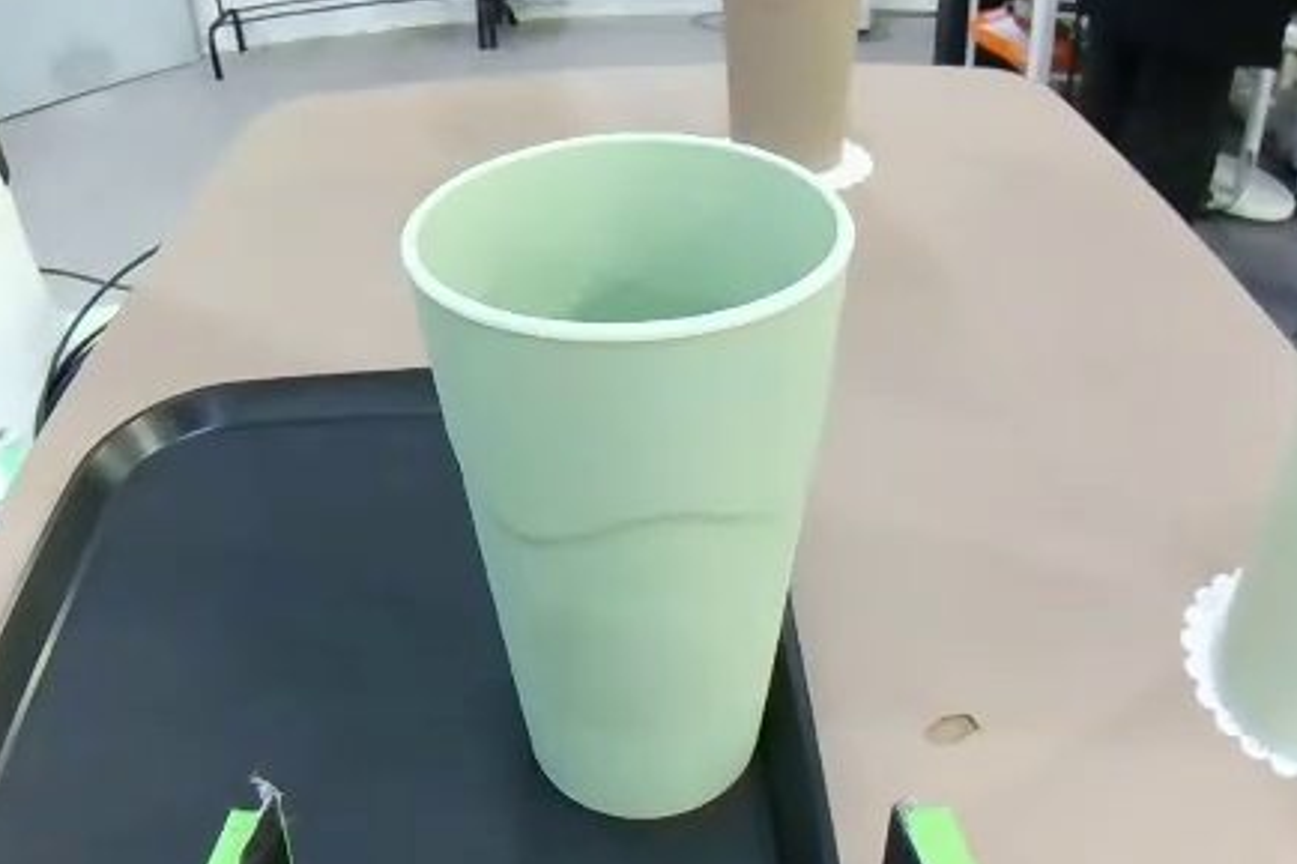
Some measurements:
Input: Depth comparison between the pale green cup and the black tray: which is farther?
Output: black tray
Input: What's the 3D distance the black tray @ (294,680) to the pale green cup @ (635,452)? (in centimetres) Round it. Number only.
Output: 18
Input: Does the pale green cup fit in 16 centimeters of space side to side?
Output: Yes.
